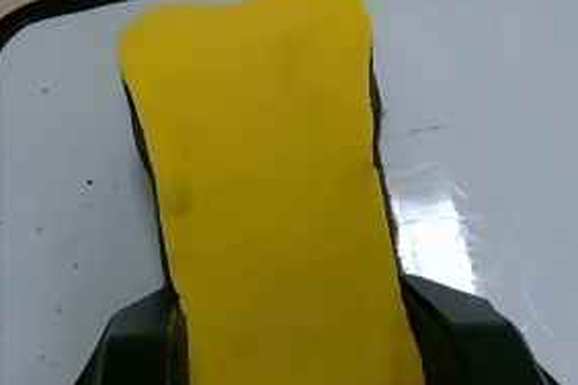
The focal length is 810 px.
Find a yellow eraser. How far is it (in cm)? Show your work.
Location: (251, 91)
Edge pixels: (166, 257), (388, 218)
Apparent size = sqrt((388 - 166)^2 + (257 - 218)^2) = 225 px
Actual size ≈ 2.6 cm
Depth = focal length * actual size / apparent size = 810 * 2.6 / 225 = 9.4 cm
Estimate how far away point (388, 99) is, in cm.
11.8
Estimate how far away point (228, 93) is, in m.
0.103
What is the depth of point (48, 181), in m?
0.116
